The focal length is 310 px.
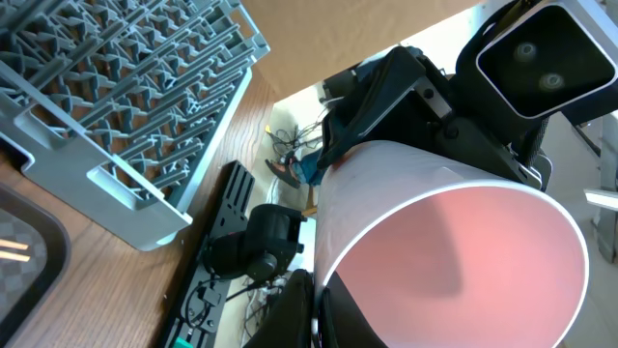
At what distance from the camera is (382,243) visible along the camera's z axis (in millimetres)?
152

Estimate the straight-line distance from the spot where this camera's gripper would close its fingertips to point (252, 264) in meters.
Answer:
0.324

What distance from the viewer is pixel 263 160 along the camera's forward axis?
7.952 feet

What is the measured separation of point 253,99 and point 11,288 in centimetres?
59.2

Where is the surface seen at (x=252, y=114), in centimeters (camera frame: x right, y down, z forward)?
(-14.1, -14.4, 75.2)

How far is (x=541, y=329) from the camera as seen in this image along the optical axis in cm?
11.4

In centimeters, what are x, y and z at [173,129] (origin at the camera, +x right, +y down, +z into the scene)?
(-21.6, -7.1, 49.0)

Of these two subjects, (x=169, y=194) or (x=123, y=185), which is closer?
(x=123, y=185)

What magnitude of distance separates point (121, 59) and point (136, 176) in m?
0.220

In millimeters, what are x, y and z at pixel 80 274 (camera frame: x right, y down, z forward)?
(-247, 106, 332)

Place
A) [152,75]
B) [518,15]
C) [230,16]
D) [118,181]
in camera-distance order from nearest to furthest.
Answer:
[518,15], [118,181], [152,75], [230,16]

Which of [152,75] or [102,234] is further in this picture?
[152,75]

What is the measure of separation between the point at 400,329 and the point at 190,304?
1.164 ft

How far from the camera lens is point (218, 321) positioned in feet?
1.450

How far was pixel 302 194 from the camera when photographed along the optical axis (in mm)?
2868

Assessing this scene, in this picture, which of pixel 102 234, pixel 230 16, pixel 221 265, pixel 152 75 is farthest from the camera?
pixel 230 16

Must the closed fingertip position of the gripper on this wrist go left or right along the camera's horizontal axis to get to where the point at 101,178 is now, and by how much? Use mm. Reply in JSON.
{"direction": "left", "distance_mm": 215}

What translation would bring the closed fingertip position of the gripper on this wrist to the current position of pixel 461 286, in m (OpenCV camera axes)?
(0.067, 0.016, 0.042)

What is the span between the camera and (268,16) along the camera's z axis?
0.751 meters

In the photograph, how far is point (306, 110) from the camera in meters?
3.440

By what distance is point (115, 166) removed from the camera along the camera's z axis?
0.321m

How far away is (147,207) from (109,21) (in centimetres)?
29.4

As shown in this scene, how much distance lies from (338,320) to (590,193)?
519.3cm

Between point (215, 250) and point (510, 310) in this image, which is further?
point (215, 250)

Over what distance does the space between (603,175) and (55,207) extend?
205.14 inches

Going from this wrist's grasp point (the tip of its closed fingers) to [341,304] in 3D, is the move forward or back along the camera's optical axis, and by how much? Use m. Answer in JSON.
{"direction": "back", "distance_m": 0.023}

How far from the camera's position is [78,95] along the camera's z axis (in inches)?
14.89
